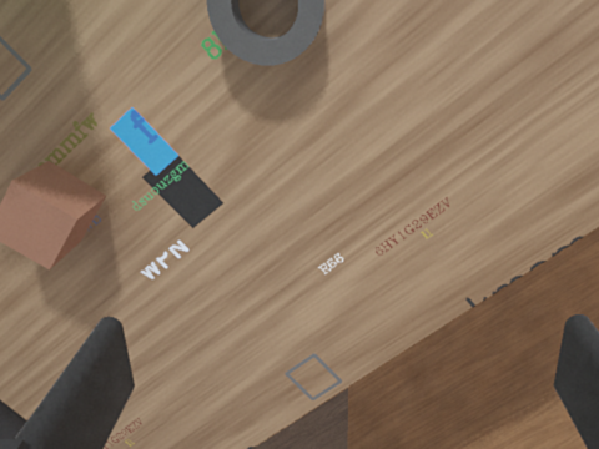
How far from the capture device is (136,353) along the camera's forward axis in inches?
14.45

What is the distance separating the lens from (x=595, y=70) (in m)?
0.27

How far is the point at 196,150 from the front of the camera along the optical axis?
0.31 meters

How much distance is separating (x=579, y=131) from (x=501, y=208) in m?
0.06

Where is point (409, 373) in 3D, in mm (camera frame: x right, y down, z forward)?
(159, 215, 772)

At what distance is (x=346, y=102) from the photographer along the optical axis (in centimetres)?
29.0

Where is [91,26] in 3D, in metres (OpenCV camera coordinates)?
(-0.107, -0.102, 0.287)

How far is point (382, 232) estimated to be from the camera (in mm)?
317

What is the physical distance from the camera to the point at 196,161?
0.31 metres

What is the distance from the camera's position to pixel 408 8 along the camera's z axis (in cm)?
26.9

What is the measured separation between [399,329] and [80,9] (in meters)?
0.26

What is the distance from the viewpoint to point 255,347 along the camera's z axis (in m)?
0.36

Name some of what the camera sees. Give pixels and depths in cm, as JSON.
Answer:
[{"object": "block", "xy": [45, 213], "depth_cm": 29.1}]
